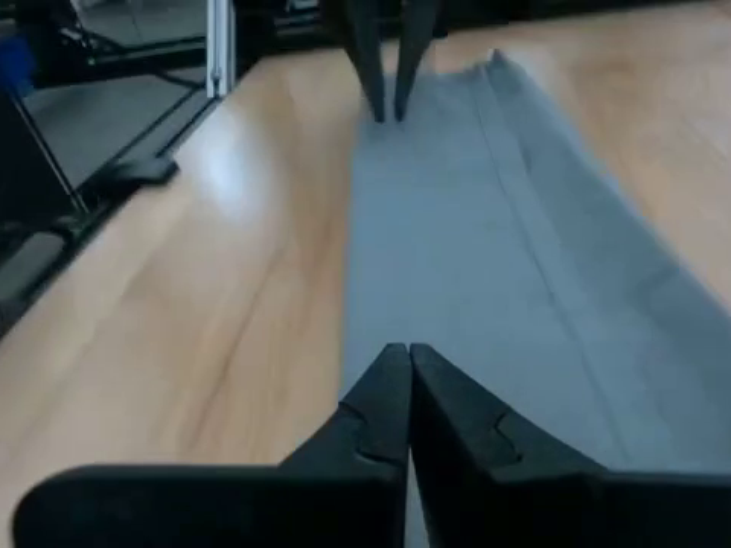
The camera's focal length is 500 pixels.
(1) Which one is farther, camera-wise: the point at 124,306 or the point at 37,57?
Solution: The point at 37,57
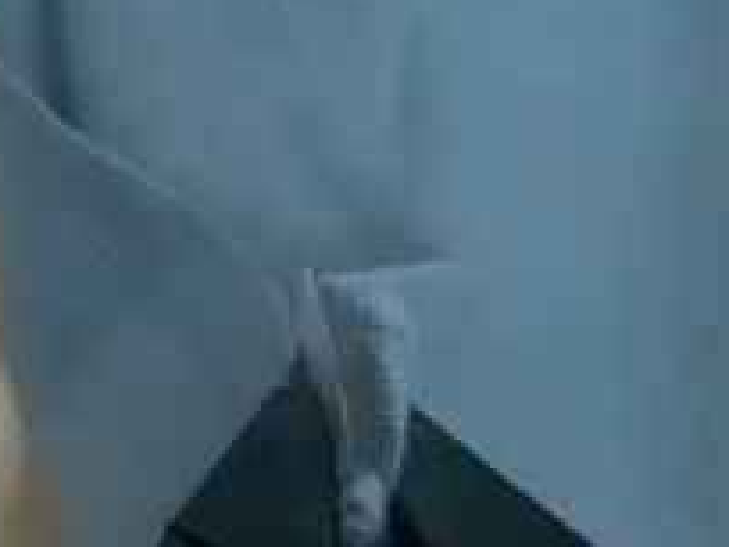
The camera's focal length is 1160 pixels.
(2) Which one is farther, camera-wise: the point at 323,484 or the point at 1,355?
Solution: The point at 1,355
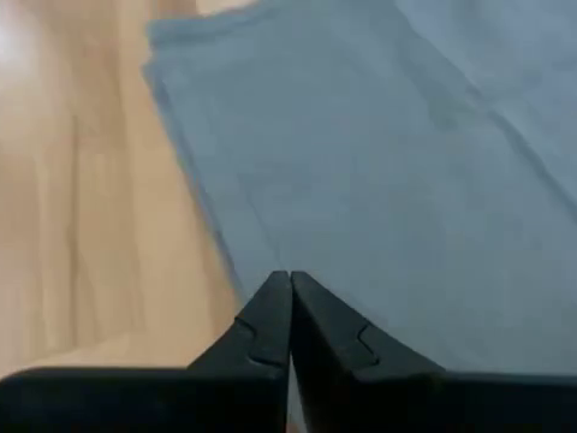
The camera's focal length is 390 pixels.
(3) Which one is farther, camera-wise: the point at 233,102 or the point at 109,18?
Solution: The point at 109,18
